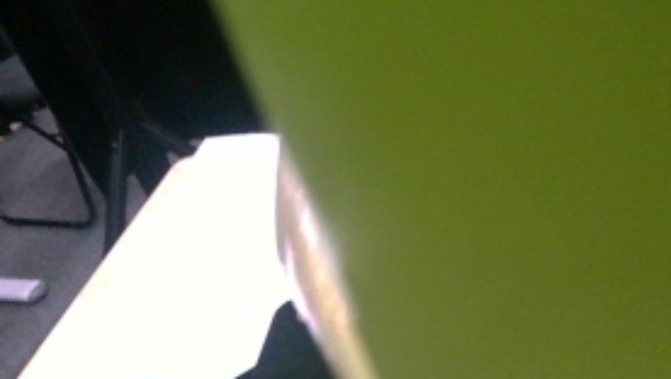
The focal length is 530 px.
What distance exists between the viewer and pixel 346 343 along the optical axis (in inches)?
2.77

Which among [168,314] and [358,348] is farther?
[168,314]

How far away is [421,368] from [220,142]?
649 millimetres

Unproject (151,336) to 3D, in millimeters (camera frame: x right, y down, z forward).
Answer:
(-149, 121, 436)

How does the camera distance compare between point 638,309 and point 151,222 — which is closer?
point 638,309

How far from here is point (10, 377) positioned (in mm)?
1227

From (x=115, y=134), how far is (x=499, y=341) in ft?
4.998

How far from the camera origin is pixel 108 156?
151.9 cm

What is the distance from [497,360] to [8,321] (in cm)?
161.1

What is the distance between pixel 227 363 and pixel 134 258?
0.181m

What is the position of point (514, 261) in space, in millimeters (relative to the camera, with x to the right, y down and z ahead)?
(19, 8, 56)

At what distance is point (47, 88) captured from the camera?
137.6 cm

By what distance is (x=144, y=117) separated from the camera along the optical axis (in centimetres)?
146.0

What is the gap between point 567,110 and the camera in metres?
0.051

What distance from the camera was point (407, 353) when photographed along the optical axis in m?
0.065

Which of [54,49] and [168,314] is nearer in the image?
[168,314]

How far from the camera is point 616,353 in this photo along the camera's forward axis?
51 mm
